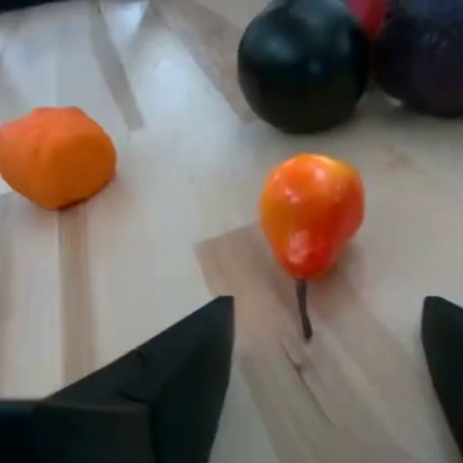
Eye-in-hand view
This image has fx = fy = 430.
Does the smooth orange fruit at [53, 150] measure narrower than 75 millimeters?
yes

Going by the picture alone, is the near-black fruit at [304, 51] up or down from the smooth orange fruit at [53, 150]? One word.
up

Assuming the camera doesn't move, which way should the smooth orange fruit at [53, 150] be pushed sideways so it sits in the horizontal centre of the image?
right

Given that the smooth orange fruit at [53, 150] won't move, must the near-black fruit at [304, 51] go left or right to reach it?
left

